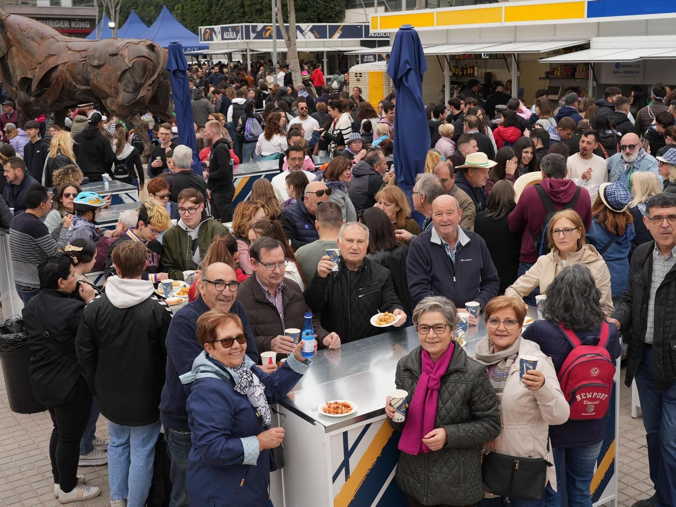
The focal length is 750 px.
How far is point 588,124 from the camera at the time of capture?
1006 centimetres

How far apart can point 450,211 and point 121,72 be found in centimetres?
1140

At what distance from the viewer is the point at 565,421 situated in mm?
3894

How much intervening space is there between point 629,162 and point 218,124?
566cm

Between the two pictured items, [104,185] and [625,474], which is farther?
[104,185]

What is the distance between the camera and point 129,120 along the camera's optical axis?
15.2 meters

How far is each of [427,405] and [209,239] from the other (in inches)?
120

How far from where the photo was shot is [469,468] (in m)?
3.93

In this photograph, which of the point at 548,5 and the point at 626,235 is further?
the point at 548,5

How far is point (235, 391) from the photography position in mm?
3828

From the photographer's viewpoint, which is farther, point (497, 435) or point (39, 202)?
point (39, 202)

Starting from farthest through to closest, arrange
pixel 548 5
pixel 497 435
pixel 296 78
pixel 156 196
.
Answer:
1. pixel 296 78
2. pixel 548 5
3. pixel 156 196
4. pixel 497 435

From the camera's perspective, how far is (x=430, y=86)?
24.8 m

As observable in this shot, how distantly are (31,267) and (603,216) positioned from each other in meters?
5.38

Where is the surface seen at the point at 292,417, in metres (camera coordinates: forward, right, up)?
(4.23, -0.26, -0.93)

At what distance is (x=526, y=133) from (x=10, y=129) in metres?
8.94

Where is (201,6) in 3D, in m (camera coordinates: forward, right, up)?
(52.85, -9.67, 17.51)

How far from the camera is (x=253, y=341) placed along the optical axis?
14.4 feet

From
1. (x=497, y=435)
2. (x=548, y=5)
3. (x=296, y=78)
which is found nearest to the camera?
(x=497, y=435)

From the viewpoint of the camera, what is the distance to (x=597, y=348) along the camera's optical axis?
4066mm

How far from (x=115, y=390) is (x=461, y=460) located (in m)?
2.25

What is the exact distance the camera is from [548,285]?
457 cm

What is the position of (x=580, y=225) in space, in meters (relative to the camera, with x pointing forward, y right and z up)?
(4.94, 1.61, 0.18)
